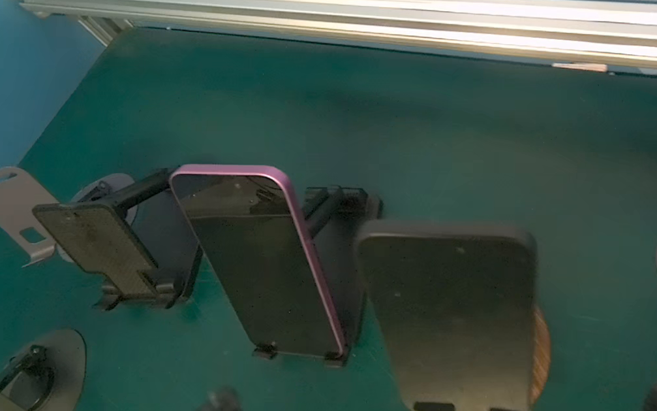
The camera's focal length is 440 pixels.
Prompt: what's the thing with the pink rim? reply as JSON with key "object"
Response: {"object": "smartphone"}

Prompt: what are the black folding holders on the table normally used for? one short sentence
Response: They prop up a phone at an angle so its screen is easy to see.

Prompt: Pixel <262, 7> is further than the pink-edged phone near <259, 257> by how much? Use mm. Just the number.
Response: 122

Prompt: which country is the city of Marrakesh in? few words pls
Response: Morocco

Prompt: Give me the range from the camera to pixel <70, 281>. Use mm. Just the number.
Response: 480

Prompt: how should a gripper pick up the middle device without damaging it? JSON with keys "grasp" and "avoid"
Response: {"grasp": "hold gently by the side edges and lift clear of the stand's lip", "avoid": "pressing hard on the glass screen"}

